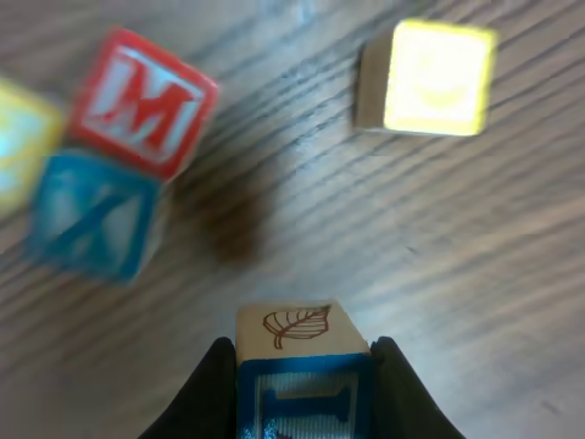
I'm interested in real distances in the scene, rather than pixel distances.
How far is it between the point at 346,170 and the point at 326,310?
59 millimetres

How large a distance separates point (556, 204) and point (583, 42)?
64mm

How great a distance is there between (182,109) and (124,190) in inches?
1.08

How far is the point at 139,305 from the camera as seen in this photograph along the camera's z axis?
14.8cm

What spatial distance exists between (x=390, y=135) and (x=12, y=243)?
14.0cm

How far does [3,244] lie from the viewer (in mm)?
138

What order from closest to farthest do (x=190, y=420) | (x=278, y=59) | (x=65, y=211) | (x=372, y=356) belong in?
1. (x=190, y=420)
2. (x=372, y=356)
3. (x=65, y=211)
4. (x=278, y=59)

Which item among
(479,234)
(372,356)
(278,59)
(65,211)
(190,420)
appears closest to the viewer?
(190,420)

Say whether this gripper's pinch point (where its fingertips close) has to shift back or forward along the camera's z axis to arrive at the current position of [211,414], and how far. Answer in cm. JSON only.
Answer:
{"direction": "back", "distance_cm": 2.8}

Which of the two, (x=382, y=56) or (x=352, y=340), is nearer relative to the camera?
(x=352, y=340)

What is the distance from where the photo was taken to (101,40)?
0.424 ft

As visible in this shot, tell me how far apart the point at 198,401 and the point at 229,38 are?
0.12 m

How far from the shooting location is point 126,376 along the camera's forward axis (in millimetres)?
153

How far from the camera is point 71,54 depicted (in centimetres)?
12.9

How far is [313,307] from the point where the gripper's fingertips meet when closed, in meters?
0.02

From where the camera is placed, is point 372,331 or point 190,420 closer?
point 190,420

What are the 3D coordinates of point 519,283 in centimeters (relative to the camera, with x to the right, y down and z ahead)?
(9.8, 2.7, 16.8)

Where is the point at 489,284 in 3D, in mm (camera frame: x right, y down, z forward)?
(84, 28, 166)

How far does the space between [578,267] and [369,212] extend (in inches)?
3.94

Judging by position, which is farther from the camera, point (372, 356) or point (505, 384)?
point (505, 384)

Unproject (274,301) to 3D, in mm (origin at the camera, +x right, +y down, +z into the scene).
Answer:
(-7, 32, 155)

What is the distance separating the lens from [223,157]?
0.465 ft

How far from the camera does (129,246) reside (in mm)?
113

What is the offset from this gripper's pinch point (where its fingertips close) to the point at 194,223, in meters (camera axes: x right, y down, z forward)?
(-0.036, -0.032, 0.050)

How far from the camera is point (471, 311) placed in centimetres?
16.7

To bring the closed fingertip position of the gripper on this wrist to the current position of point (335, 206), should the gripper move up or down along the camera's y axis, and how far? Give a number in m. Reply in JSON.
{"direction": "up", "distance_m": 0.039}

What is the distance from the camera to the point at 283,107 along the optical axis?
0.463 feet
